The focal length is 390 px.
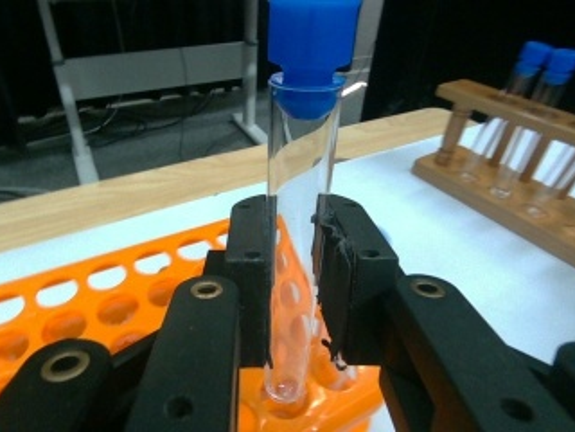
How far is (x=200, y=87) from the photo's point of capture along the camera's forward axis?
2.116m

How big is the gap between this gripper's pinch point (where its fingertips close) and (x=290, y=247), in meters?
0.035

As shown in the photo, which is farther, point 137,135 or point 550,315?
point 137,135

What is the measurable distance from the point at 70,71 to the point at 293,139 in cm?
158.9

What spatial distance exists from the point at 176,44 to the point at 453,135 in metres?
1.812

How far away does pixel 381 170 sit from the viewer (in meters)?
0.383

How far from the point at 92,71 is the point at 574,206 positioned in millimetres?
1518

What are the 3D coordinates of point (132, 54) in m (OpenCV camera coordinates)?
(-0.590, -0.609, 1.432)

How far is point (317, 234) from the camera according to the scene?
0.259 ft

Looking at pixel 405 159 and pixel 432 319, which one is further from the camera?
pixel 405 159

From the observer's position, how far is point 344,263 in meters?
0.076

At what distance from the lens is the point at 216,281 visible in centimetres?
7.2

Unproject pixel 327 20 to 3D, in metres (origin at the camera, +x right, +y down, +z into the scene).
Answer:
(0.006, -0.029, 0.059)

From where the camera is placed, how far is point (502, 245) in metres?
0.304

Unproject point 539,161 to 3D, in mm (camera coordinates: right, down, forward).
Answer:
(212, -46, 345)

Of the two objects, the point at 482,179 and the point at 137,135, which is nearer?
the point at 482,179

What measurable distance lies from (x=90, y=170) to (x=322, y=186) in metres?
1.566

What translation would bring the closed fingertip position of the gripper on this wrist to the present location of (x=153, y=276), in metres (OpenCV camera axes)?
(-0.065, 0.021, 0.069)

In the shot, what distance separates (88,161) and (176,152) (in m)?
0.354

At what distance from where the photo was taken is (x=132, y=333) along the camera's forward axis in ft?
0.517

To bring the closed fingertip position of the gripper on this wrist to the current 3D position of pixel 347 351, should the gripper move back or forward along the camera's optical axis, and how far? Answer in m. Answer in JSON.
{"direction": "back", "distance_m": 0.031}

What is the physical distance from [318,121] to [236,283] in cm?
3.4

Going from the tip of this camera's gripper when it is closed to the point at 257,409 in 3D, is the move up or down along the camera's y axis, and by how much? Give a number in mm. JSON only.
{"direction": "down", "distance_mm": 61}

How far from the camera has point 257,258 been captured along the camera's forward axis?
0.246 feet

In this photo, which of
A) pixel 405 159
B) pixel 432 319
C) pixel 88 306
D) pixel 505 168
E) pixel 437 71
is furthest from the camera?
pixel 437 71

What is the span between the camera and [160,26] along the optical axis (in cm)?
174.6

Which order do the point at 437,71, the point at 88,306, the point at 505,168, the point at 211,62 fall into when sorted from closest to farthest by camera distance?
the point at 88,306
the point at 505,168
the point at 437,71
the point at 211,62
